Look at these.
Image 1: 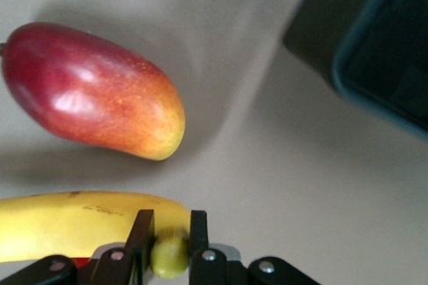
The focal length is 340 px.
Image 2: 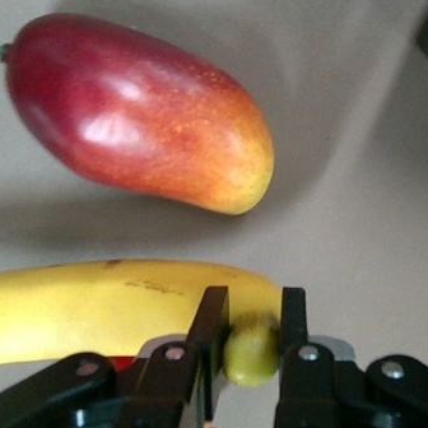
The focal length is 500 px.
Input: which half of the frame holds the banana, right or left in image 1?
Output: left
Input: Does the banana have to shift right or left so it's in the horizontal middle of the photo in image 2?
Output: right
